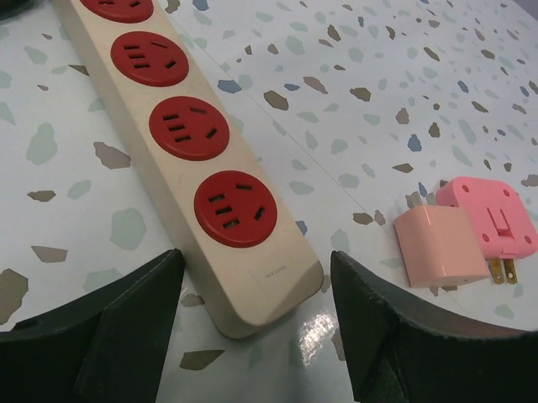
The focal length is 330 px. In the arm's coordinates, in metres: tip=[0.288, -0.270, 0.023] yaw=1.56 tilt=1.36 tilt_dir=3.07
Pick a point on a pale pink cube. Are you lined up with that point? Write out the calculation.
Pale pink cube: at (435, 256)
Spot straight below the gripper: (256, 258)
Offset right in the picture: about 0.099 m
Offset up in the picture: about 0.009 m
Picture right, in the arm's axes = (cos(yaw), sin(yaw)) = (cos(1.56), sin(1.56)) = (0.011, 1.000)
Picture up, in the arm's axes = (-sin(yaw), cos(yaw)) = (-1.000, 0.011)
Move = offset right * picture right + offset up * picture up = 0.099 * (0.011, 1.000) + 0.009 * (-1.000, 0.011) = (-0.008, 0.099) m
New position = tip + move = (0.288, -0.270) + (-0.008, 0.099) = (0.280, -0.171) m
Distance to move = sqrt((-0.008)^2 + 0.099^2) = 0.099 m
Lined up (within 0.02 m)? 0.099 >= 0.02, so no
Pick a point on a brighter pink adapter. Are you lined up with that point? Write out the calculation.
Brighter pink adapter: at (496, 220)
Spot straight below the gripper: (256, 258)
Offset right in the picture: about 0.167 m
Offset up in the picture: about 0.045 m
Picture right, in the arm's axes = (cos(yaw), sin(yaw)) = (cos(1.56), sin(1.56)) = (0.011, 1.000)
Picture up, in the arm's axes = (-sin(yaw), cos(yaw)) = (-1.000, 0.011)
Move = offset right * picture right + offset up * picture up = 0.167 * (0.011, 1.000) + 0.045 * (-1.000, 0.011) = (-0.043, 0.167) m
New position = tip + move = (0.288, -0.270) + (-0.043, 0.167) = (0.245, -0.103) m
Distance to move = sqrt((-0.043)^2 + 0.167^2) = 0.172 m
Lined up (within 0.02 m)? 0.172 >= 0.02, so no
